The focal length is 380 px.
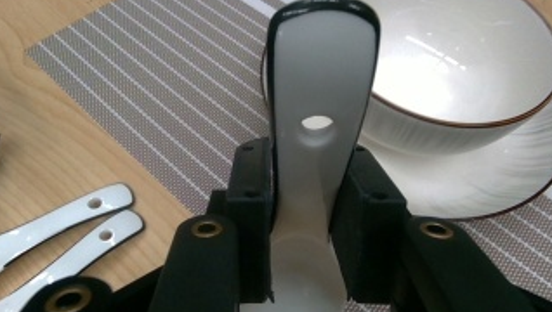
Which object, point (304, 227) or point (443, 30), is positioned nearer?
point (304, 227)

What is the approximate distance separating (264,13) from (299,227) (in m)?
0.246

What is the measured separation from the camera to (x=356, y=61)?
2.82 inches

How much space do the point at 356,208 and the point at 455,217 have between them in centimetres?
13.9

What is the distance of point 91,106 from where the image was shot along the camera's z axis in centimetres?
24.4

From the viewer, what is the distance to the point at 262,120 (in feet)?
0.811

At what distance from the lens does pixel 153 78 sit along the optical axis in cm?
25.9

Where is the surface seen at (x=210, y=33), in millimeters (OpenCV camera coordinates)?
(-50, -93, 285)

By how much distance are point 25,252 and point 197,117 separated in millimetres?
122

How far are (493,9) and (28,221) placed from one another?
0.924ft

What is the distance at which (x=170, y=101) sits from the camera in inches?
9.86

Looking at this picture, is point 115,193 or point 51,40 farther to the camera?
point 51,40

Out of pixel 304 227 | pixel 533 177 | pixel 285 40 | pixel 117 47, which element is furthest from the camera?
pixel 117 47

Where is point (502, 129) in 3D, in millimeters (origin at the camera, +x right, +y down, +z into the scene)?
(99, -12, 168)

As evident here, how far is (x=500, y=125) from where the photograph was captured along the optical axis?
164 mm

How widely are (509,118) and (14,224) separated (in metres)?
0.254

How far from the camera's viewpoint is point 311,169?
86 mm

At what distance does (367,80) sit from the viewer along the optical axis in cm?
7.4

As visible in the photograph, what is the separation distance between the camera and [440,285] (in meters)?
0.058

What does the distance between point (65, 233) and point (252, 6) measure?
21.6cm

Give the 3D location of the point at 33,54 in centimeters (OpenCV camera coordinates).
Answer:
(-17.5, -7.4, 26.5)

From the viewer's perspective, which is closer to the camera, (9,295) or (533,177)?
(9,295)

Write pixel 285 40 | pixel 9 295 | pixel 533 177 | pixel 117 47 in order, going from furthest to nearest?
pixel 117 47
pixel 533 177
pixel 9 295
pixel 285 40
